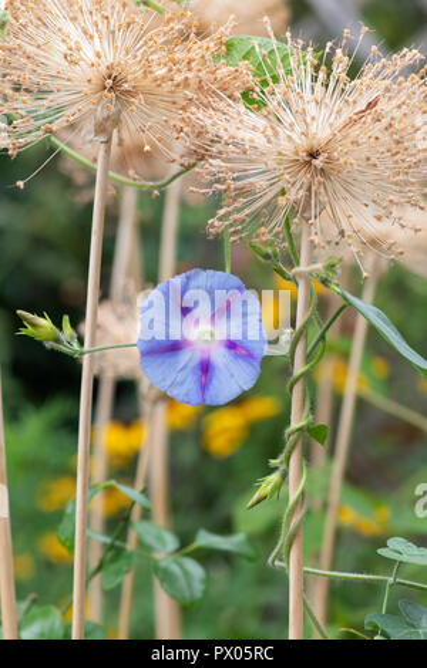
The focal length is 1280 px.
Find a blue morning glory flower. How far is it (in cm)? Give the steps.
Pixel: (202, 337)
Edges: (198, 269), (205, 402)
Size in pixels = √((205 − 198)² + (402 − 269)²) = 133 px
True size ≈ 7.0 cm
Distance from the camera = focal length × true size / size in pixels = 1280 × 7.0 / 133 = 67.4 cm
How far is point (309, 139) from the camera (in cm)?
67.5
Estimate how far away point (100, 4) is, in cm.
71.2
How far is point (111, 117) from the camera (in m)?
0.709
